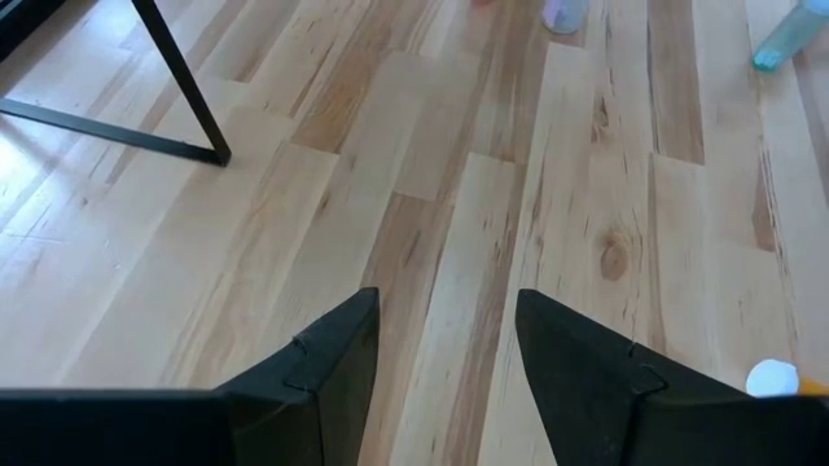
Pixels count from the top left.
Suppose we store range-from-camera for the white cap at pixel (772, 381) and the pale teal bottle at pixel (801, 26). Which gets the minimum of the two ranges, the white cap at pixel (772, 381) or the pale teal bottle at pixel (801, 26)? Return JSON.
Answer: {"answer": "the white cap"}
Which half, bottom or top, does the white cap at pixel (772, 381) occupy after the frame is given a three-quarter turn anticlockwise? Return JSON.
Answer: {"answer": "bottom"}
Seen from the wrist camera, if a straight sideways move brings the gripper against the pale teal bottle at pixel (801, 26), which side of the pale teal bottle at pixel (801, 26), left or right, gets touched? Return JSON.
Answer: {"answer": "left"}
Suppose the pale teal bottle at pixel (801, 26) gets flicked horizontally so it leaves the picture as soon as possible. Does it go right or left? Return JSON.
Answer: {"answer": "right"}
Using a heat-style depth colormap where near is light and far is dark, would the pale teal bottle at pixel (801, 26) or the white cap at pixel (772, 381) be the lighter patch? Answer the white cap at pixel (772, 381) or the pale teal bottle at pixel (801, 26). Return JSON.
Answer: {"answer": "the white cap"}
